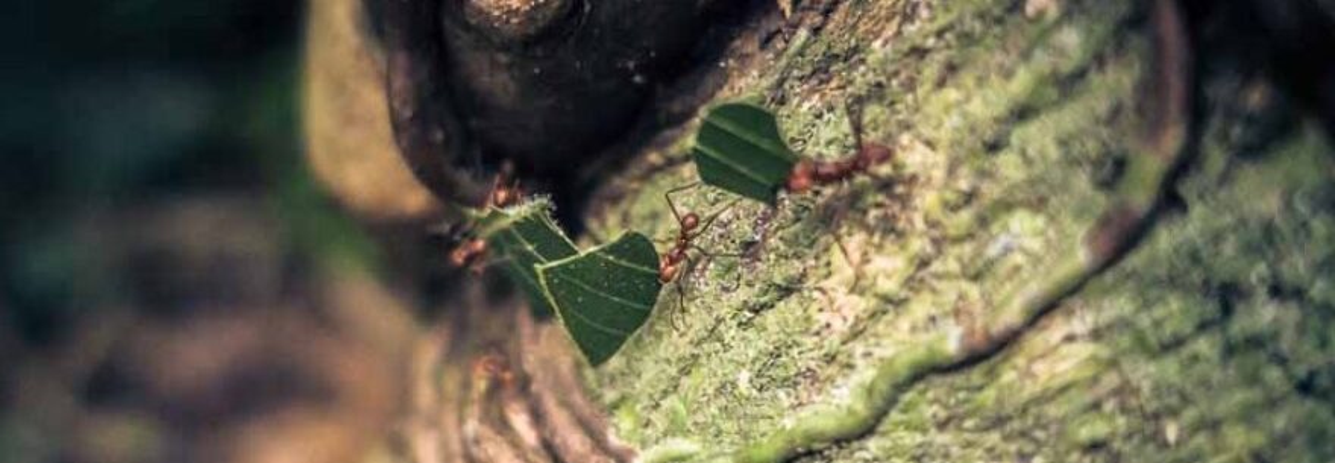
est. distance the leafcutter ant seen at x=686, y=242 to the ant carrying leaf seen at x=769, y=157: 1.4cm
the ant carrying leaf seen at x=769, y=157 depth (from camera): 16.1cm
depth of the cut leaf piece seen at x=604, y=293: 17.0cm
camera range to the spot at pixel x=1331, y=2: 14.8cm
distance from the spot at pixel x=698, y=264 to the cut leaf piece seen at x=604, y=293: 1.0cm
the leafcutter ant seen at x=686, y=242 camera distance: 16.9cm
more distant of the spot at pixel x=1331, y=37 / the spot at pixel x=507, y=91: The spot at pixel x=507, y=91
